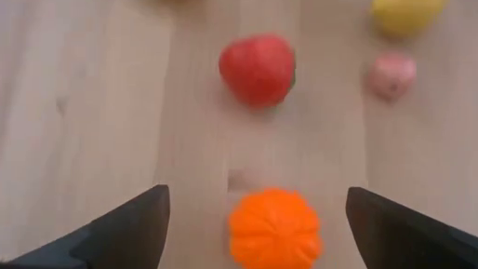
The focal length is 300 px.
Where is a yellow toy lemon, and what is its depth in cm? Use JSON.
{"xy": [406, 6], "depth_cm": 20.7}
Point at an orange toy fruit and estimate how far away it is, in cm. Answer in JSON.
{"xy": [272, 221], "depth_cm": 15.8}
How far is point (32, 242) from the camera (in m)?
0.17
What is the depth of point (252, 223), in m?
0.16
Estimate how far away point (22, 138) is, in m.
0.19
